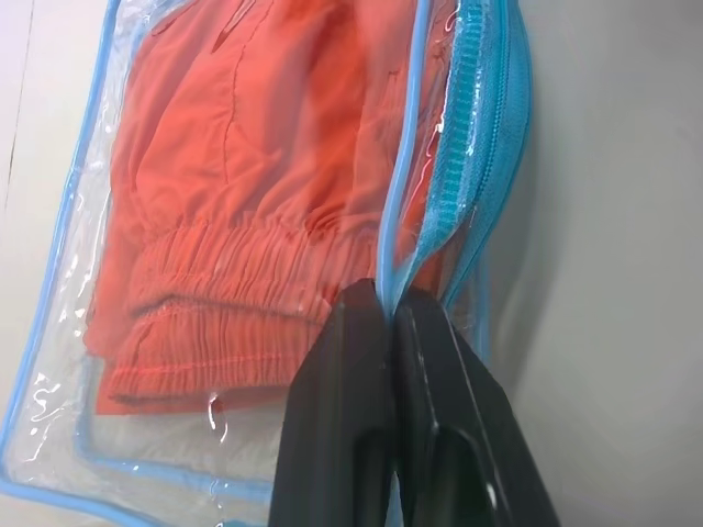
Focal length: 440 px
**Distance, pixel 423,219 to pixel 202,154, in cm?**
8.5 centimeters

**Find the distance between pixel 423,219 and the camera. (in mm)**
92 millimeters

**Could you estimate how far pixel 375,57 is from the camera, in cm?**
12.5 centimeters

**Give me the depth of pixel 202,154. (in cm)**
14.2 centimeters

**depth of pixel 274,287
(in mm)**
113 millimeters

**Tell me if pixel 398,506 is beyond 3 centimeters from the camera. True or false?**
True

